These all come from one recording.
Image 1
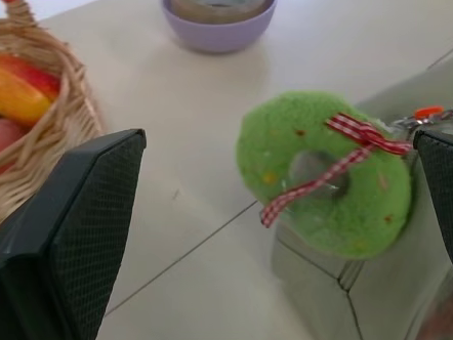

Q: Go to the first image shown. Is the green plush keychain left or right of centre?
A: right
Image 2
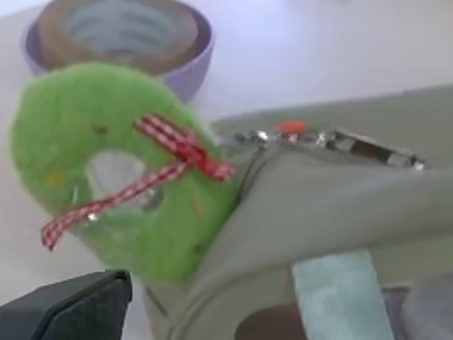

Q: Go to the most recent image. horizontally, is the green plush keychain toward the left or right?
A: left
